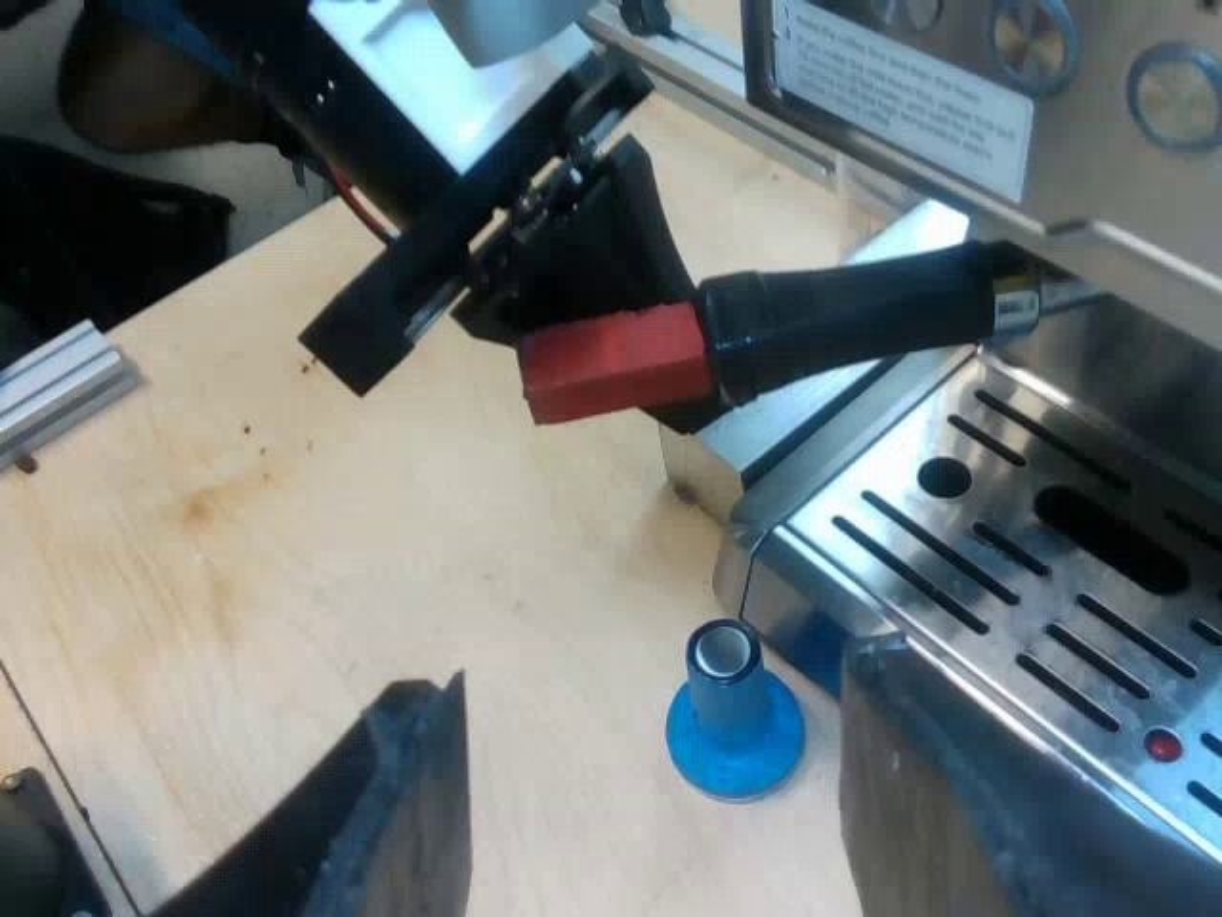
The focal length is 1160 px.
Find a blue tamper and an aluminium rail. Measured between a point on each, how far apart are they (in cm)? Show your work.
Blue tamper: at (734, 723), depth ~ 39.7 cm
Aluminium rail: at (58, 394), depth ~ 56.6 cm
Difference in the image plane ~ 33.4 cm
Depth difference = 56.6 - 39.7 = 16.9 cm
Distance = sqrt(difference in the image plane**2 + depth difference**2) = sqrt(33.4**2 + 16.9**2) = 37.4 cm
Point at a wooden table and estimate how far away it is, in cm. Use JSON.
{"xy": [287, 574], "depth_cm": 50.8}
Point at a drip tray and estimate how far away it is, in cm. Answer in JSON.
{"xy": [1012, 574], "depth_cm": 39.7}
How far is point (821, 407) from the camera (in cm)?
45.8
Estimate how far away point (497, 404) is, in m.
0.552
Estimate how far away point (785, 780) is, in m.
0.422
